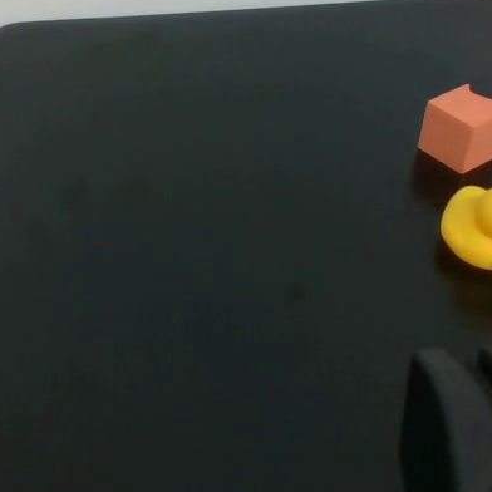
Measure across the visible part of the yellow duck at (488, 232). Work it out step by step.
Physical size ≈ 4.4 cm
Edge pixels: (488, 190), (488, 269)
Apparent size = 269 - 190 = 79 px
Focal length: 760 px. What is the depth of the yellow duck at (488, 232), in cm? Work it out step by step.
Depth = focal length * physical size / apparent size = 760 * 4.4 / 79 = 42.3 cm
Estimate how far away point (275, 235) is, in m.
0.456
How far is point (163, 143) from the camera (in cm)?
53.3
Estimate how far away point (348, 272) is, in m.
0.430
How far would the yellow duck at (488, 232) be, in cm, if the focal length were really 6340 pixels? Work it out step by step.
Depth = focal length * physical size / apparent size = 6340 * 4.4 / 79 = 353.1 cm
